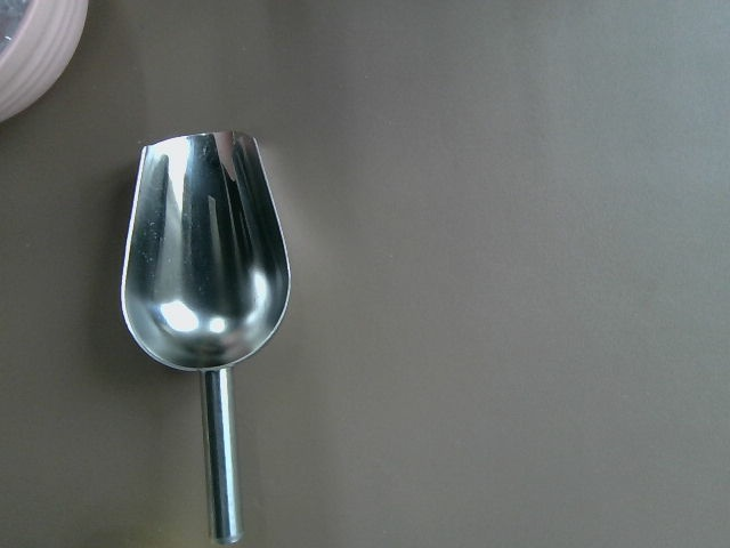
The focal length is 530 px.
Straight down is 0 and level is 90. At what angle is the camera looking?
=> 3 degrees.
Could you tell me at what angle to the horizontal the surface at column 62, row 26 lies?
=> 76 degrees.
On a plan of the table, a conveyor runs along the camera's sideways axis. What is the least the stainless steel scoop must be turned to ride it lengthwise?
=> 89 degrees.
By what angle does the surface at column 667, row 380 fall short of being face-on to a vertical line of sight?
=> 0 degrees.
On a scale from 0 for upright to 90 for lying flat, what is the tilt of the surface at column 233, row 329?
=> 62 degrees.
